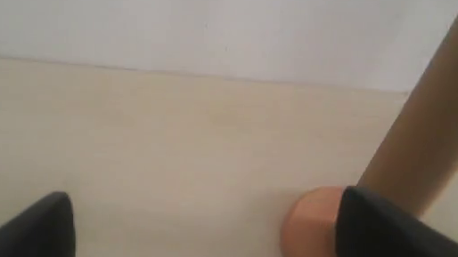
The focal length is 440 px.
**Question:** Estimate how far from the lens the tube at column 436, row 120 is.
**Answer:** approx. 28.3 cm

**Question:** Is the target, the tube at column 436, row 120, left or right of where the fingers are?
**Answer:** right

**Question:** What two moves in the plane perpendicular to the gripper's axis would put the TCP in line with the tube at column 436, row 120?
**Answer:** 14.5 cm right, 2.6 cm down

